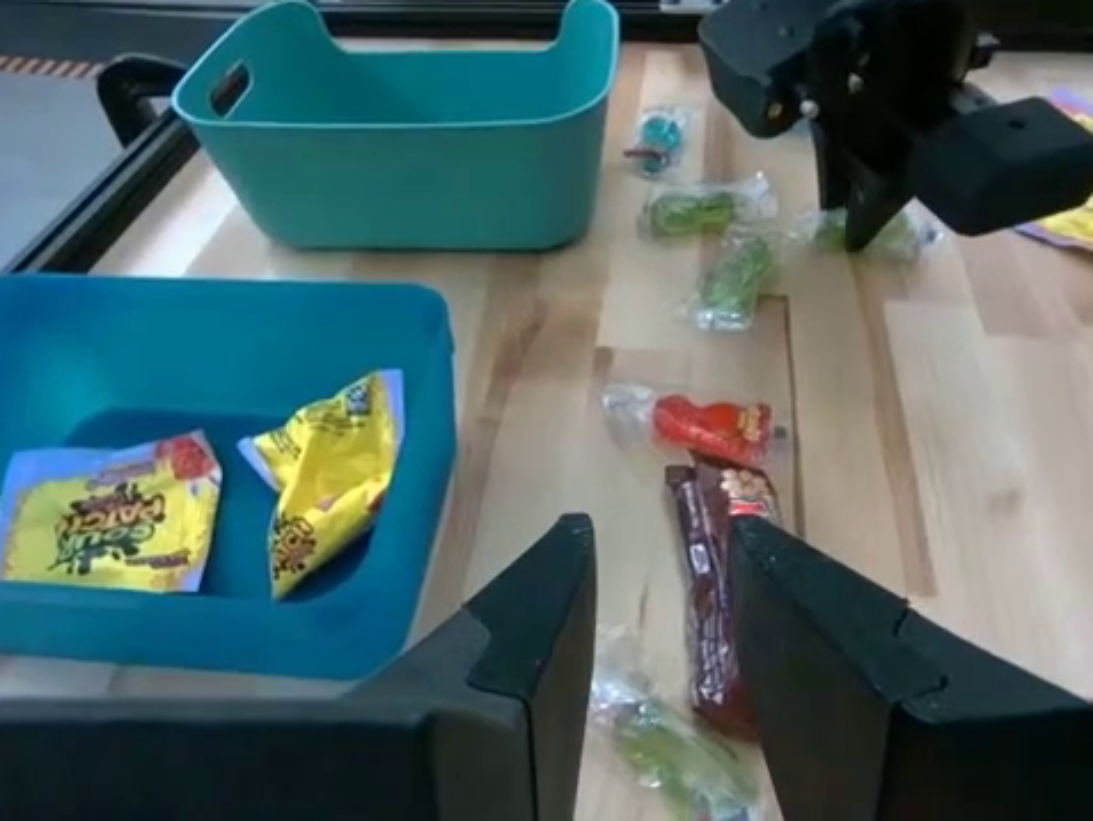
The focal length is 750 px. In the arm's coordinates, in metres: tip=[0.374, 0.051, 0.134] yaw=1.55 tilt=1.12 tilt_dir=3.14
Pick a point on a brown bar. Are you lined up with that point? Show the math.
Brown bar: at (711, 585)
Spot straight below the gripper: below the image
Gap right in the image ~ 0.024 m
Gap up in the image ~ 0.067 m
Image right, in the arm's axes = (cos(yaw), sin(yaw)) = (cos(1.55), sin(1.55)) = (0.021, 1.000)
Image up, in the arm's axes = (-sin(yaw), cos(yaw)) = (-1.000, 0.021)
Move = gap right * image right + gap up * image up = 0.024 * (0.021, 1.000) + 0.067 * (-1.000, 0.021) = (-0.066, 0.025) m
Target = tip + move = (0.374, 0.051) + (-0.066, 0.025) = (0.308, 0.076) m
Distance to move = sqrt((-0.066)**2 + 0.025**2) = 0.071 m
Lined up (within 0.02 m)? 0.071 >= 0.02, so no
